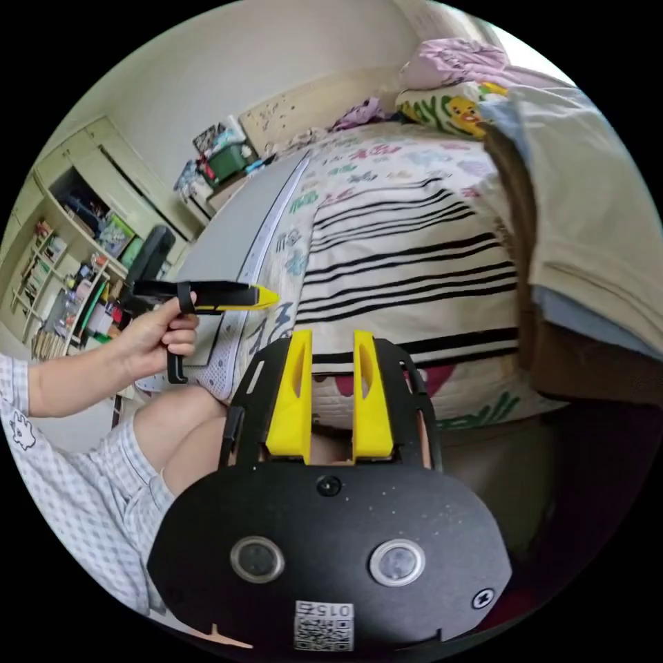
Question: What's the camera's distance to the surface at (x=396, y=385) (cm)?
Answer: 8.0 cm

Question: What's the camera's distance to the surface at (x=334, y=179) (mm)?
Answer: 471 mm

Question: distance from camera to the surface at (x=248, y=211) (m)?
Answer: 0.561 m

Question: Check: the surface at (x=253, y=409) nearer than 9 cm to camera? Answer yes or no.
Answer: Yes

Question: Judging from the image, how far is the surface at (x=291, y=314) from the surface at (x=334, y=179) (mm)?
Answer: 478 mm

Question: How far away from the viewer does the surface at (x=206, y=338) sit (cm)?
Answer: 29.7 cm

